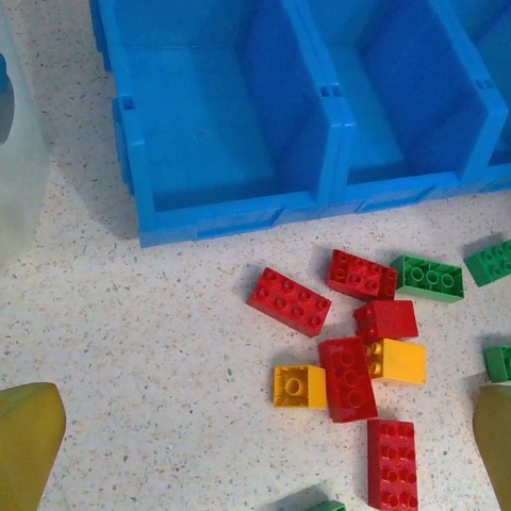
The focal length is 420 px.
If you covered the left half of this photo with your hand, would most of the green lego @ (510, 362) still be visible? yes
After rotating the frame by 180°, which direction from the green brick @ (425, 279), left or right, would you look to find the green lego @ (510, 362)? left
